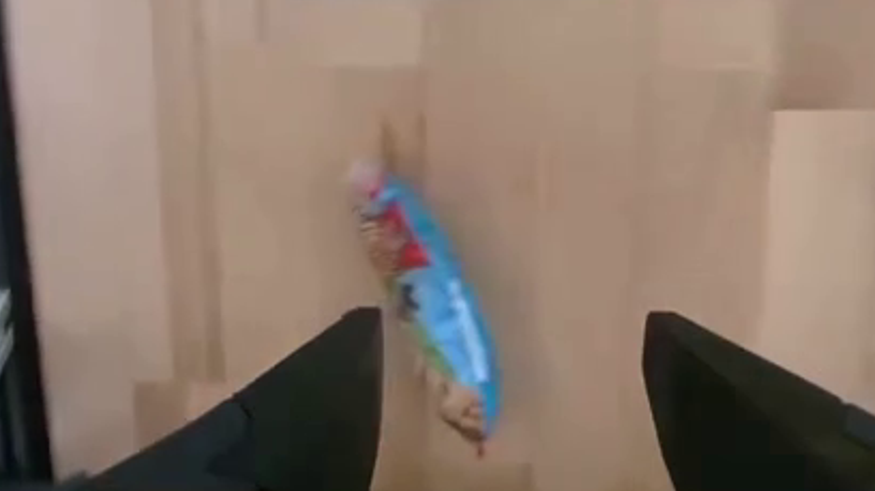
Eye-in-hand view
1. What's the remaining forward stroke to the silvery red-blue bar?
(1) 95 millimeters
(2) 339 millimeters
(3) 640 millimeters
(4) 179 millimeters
(4)
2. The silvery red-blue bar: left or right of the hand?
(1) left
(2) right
(1)
